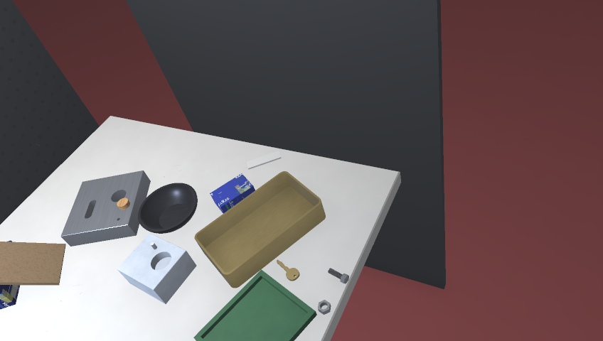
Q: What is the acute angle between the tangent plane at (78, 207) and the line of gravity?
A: 90°.
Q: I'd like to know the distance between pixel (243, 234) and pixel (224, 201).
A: 3 inches.
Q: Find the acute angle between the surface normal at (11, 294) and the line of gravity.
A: 90°.
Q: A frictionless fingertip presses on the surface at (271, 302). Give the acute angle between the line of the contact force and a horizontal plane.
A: 90°.
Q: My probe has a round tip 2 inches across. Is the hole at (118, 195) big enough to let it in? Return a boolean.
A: False
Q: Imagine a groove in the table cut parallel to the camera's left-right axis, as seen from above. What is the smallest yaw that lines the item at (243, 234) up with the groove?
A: 38°.
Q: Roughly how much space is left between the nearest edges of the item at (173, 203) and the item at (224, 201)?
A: 1 inch.
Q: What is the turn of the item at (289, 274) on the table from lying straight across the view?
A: 49°.
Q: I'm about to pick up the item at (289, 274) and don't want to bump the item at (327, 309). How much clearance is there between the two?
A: 2 inches.
